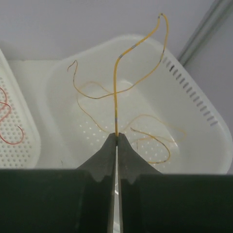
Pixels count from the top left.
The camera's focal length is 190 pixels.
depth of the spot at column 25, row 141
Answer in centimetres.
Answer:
48.6
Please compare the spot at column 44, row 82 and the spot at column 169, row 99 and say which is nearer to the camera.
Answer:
spot at column 44, row 82
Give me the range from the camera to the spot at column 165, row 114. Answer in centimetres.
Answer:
52.4
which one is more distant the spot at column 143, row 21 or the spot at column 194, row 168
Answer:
spot at column 143, row 21
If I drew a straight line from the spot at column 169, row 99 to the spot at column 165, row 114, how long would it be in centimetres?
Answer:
4.8
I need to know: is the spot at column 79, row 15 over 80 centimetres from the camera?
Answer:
no
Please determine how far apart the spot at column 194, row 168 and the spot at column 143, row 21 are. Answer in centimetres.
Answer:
37.2
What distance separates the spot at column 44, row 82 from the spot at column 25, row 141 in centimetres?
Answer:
19.1
